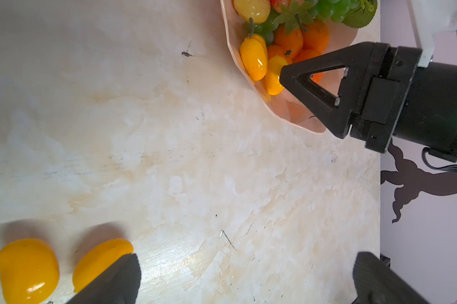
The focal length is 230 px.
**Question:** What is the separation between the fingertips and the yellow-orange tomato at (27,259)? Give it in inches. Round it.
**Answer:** 5 in

